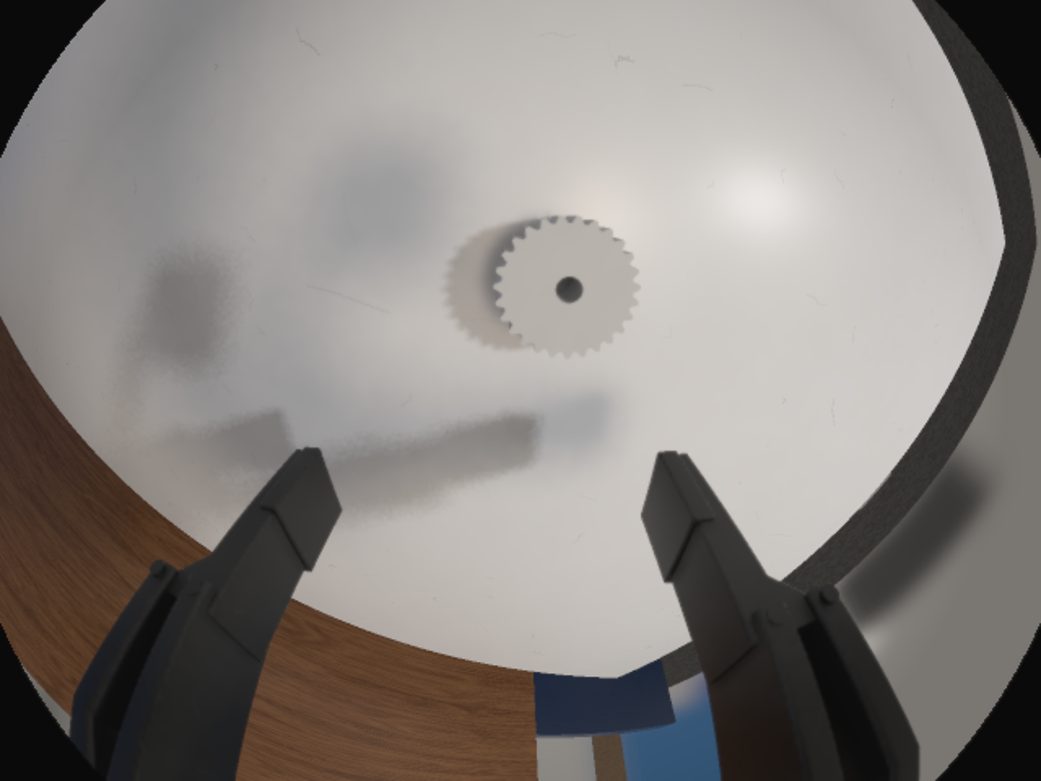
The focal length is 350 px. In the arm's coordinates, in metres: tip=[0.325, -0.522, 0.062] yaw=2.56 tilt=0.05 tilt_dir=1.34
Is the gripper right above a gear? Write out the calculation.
Gear: pixel (581, 305)
Spot straight below the gripper: (491, 411)
Gap right in the picture ≈ 0.028 m
Gap up in the picture ≈ 0.047 m
Picture right, in the arm's axes = (cos(yaw), sin(yaw)) = (cos(2.56), sin(2.56)) = (-0.836, 0.549)
Picture up, in the arm's axes = (-sin(yaw), cos(yaw)) = (-0.549, -0.836)
Move = gap right · picture right + gap up · picture up = 0.028 · (-0.836, 0.549) + 0.047 · (-0.549, -0.836) = (-0.049, -0.024) m
Goal = tip + move = (0.325, -0.522) + (-0.049, -0.024) = (0.276, -0.546) m
Length of the move = √((-0.049)² + (-0.024)²) = 0.055 m
Lined up (within 0.02 m)? 0.055 ≥ 0.02, so no
